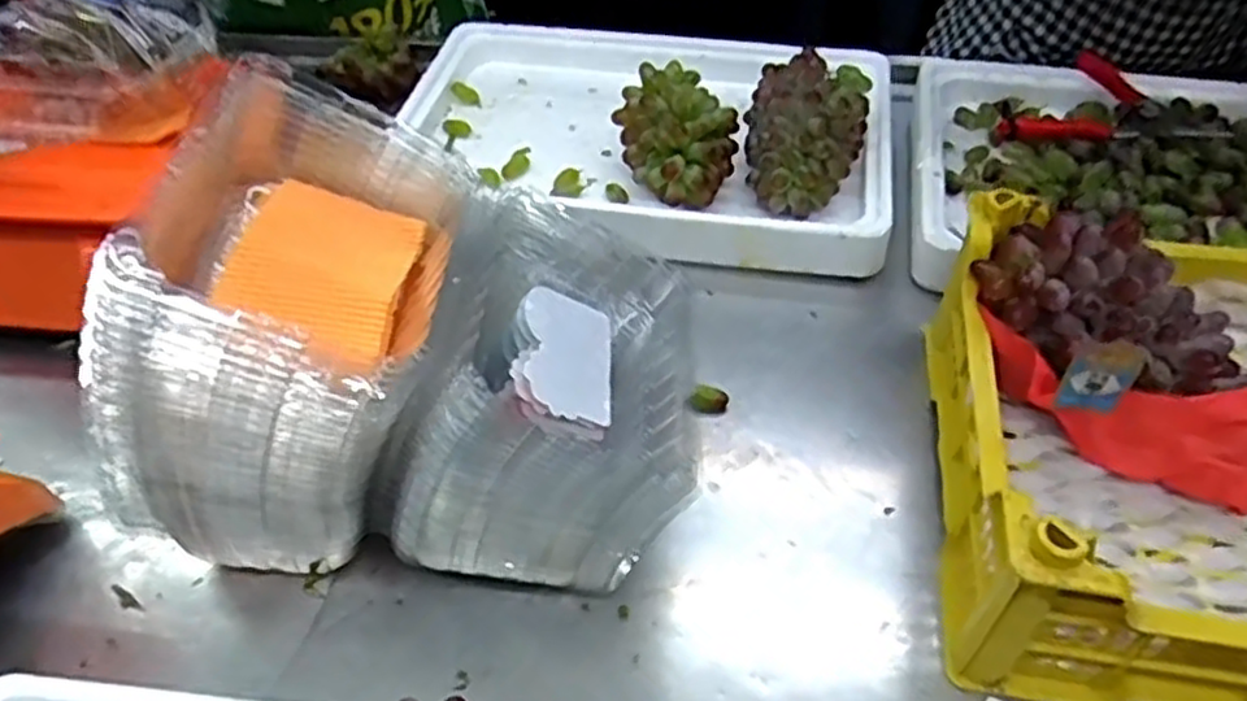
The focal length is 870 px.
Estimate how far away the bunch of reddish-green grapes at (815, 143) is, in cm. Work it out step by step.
Opposite edges: (805, 47), (805, 219)
True size ≈ 15.3 cm
Size in pixels = 219 - 47 = 172 px
Depth = focal length * true size / size in pixels = 870 * 15.3 / 172 = 77.4 cm
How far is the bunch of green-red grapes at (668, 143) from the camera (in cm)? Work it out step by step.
Opposite edges: (622, 91), (734, 169)
True size ≈ 12.4 cm
Size in pixels = sqrt((734 - 622)^2 + (169 - 91)^2) = 136 px
Depth = focal length * true size / size in pixels = 870 * 12.4 / 136 = 79.3 cm
